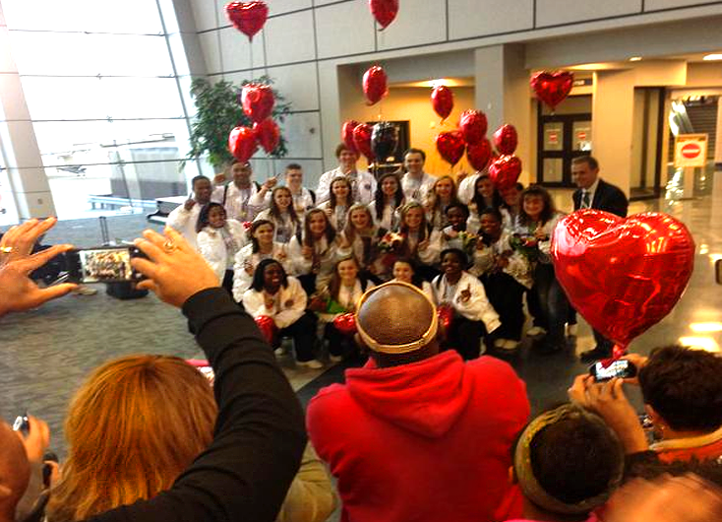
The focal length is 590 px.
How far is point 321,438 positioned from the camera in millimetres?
1366

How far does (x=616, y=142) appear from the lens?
10.6 m

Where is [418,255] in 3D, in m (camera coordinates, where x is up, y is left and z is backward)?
(0.04, -0.47, -4.81)

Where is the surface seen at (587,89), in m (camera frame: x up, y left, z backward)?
(3.73, -4.92, -12.88)

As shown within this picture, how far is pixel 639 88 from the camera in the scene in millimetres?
11562

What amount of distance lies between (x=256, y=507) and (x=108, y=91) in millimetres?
11830

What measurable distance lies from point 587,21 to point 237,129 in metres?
4.51

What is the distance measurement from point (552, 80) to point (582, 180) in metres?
2.28

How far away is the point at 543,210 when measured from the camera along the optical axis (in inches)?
176

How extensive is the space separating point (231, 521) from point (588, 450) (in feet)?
2.38

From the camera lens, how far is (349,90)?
10391mm

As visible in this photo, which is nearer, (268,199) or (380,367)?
(380,367)

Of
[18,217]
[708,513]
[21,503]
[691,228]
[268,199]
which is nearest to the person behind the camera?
[708,513]

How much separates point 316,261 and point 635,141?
960 centimetres

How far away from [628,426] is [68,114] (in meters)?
11.4

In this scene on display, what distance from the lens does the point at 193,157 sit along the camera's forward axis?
36.0 ft

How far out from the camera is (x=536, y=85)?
635 cm

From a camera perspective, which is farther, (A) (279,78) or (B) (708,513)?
(A) (279,78)

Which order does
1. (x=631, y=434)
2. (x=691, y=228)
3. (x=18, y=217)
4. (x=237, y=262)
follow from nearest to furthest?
1. (x=631, y=434)
2. (x=237, y=262)
3. (x=691, y=228)
4. (x=18, y=217)

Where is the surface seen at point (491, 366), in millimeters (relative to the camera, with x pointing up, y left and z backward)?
(-256, -316, -1436)

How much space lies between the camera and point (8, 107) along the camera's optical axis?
10.0 metres

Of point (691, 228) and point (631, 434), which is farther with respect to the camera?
point (691, 228)

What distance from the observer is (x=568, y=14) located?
7492 millimetres
